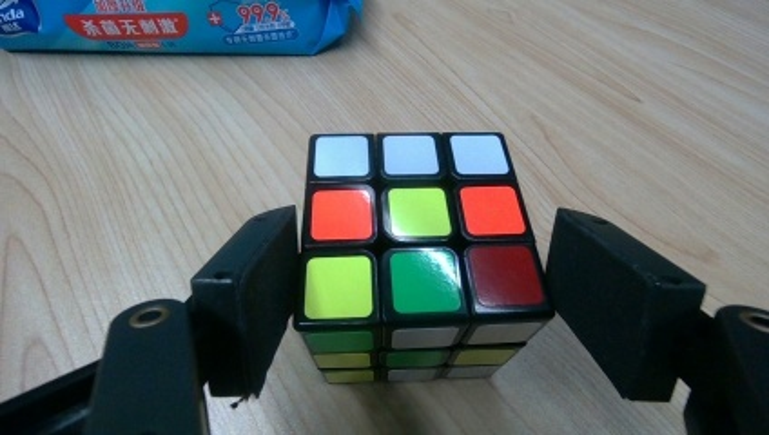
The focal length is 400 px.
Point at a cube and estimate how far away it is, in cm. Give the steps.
Location: (418, 212)
Edges: (304, 259), (536, 254)
Apparent size = sqrt((536 - 304)**2 + (259 - 254)**2) = 232 px
Actual size ~ 5.0 cm
Depth = focal length * actual size / apparent size = 400 * 5.0 / 232 = 8.6 cm
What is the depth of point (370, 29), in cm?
24.2
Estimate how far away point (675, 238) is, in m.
0.160
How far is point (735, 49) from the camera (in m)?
0.237
